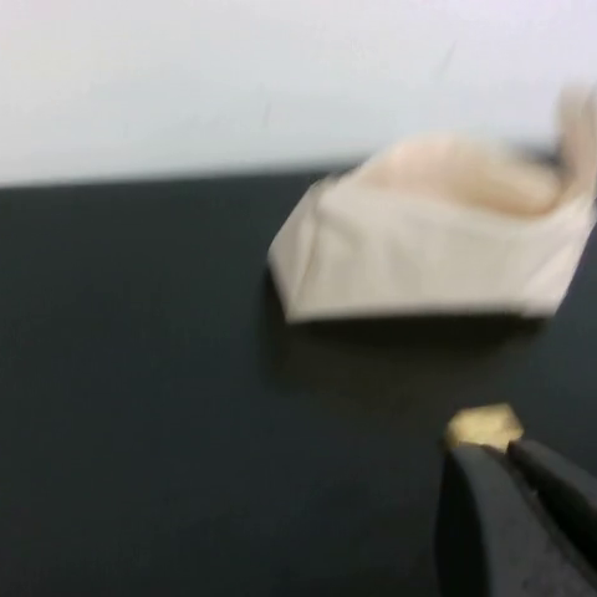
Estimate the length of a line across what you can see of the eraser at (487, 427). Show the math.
Physical size ~ 4.7 cm
Edge pixels: (447, 427), (522, 427)
Size in pixels = 522 - 447 = 75 px
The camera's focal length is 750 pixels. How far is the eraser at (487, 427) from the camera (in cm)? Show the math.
Depth = focal length * physical size / size in pixels = 750 * 4.7 / 75 = 47.0 cm
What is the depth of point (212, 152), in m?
0.60
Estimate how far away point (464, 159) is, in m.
0.49
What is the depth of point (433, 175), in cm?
49.7
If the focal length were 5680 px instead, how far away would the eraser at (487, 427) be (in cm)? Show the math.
Depth = focal length * physical size / size in pixels = 5680 * 4.7 / 75 = 355.9 cm
